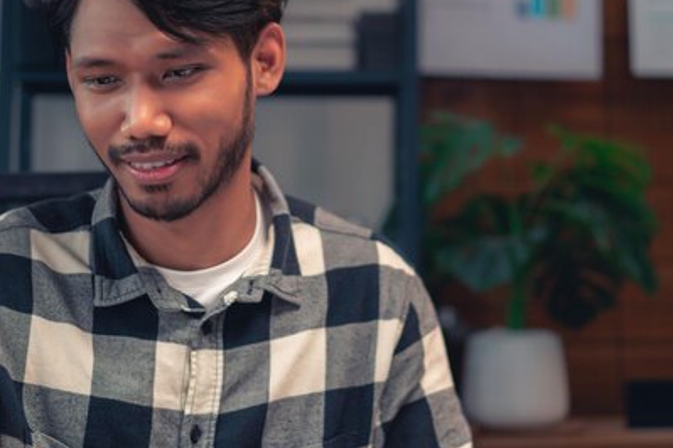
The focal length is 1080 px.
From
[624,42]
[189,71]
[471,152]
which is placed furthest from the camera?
[624,42]

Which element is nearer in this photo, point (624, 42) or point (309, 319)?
point (309, 319)

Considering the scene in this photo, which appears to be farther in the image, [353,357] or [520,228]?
[520,228]

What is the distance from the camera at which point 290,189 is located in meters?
1.96

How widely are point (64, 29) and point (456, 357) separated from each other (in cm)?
106

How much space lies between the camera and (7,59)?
5.52 feet

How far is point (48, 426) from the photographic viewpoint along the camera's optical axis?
41.1 inches

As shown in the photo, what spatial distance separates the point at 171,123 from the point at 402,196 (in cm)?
78

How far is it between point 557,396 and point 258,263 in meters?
0.85

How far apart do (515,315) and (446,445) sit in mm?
740

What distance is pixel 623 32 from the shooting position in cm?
210

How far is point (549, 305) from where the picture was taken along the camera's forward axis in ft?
6.13

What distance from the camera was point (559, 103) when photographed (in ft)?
6.87

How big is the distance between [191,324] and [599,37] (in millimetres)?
1265

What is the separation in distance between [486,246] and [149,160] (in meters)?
0.84

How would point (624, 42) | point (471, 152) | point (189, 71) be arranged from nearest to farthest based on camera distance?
1. point (189, 71)
2. point (471, 152)
3. point (624, 42)

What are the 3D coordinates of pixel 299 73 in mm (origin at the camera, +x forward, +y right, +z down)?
(1708, -59, -241)

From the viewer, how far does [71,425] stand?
1.05m

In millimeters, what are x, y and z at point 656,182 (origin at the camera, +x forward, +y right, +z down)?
(2117, 629, -81)

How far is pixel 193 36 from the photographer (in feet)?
3.27

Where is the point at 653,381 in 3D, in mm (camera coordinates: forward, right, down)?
(1938, 567, 282)

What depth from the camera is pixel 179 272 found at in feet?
3.64

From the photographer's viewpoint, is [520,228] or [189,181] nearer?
[189,181]
